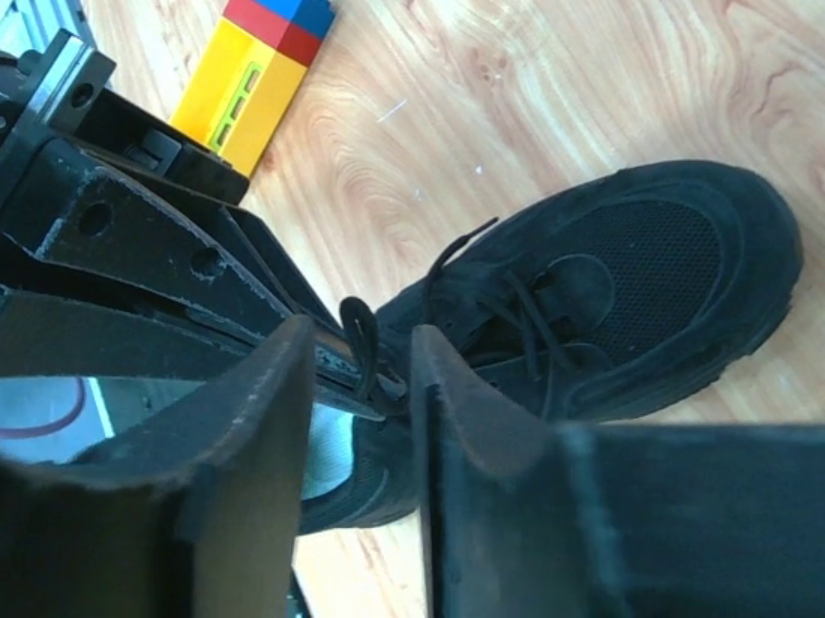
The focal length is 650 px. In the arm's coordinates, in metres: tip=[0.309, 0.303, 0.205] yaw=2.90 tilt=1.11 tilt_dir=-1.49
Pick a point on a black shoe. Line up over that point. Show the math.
Black shoe: pixel (597, 306)
Where the gripper would land: (530, 334)
Offset right in the picture ≈ 0.022 m
Offset up in the picture ≈ 0.011 m
Picture right, in the arm's axes = (cos(yaw), sin(yaw)) = (cos(2.90), sin(2.90)) = (-0.971, 0.239)
Picture up, in the arm's axes = (-sin(yaw), cos(yaw)) = (-0.239, -0.971)
Move = offset right × picture right + offset up × picture up = 0.022 × (-0.971, 0.239) + 0.011 × (-0.239, -0.971) = (-0.024, -0.005) m
New position = tip + move = (0.309, 0.303) + (-0.024, -0.005) = (0.285, 0.298) m
Length of the move = √((-0.024)² + (-0.005)²) = 0.025 m
Lined up already (within 0.02 m)? 0.025 ≥ 0.02, so no
